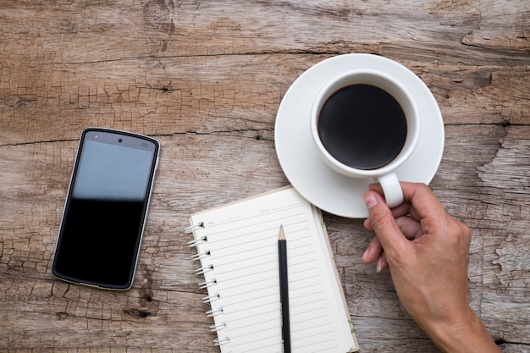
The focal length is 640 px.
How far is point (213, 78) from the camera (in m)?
0.586
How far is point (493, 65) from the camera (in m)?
0.583
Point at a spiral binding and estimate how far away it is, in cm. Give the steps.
Pixel: (207, 283)
Endpoints: (193, 224), (222, 344)
Apparent size = √((222 − 193)² + (344 − 224)²) = 123 px
Physical size ≈ 11.1 cm
Depth = focal length × physical size ÷ apparent size = 640 × 11.1 ÷ 123 = 57.8 cm
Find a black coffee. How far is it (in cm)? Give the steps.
Pixel: (362, 126)
Endpoints: (322, 106), (402, 146)
Apparent size = √((402 − 322)² + (146 − 106)²) = 89 px
Physical size ≈ 7.4 cm
Depth = focal length × physical size ÷ apparent size = 640 × 7.4 ÷ 89 = 53.2 cm
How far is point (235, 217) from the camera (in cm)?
57.2
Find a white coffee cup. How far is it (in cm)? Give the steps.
Pixel: (368, 119)
Endpoints: (350, 72), (397, 204)
Apparent size = √((397 − 350)² + (204 − 72)²) = 140 px
Physical size ≈ 11.2 cm
Depth = focal length × physical size ÷ apparent size = 640 × 11.2 ÷ 140 = 51.2 cm
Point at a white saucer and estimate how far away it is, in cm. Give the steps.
Pixel: (308, 156)
Endpoints: (278, 156), (438, 112)
Apparent size = √((438 − 278)² + (156 − 112)²) = 166 px
Physical size ≈ 14.3 cm
Depth = focal length × physical size ÷ apparent size = 640 × 14.3 ÷ 166 = 55.1 cm
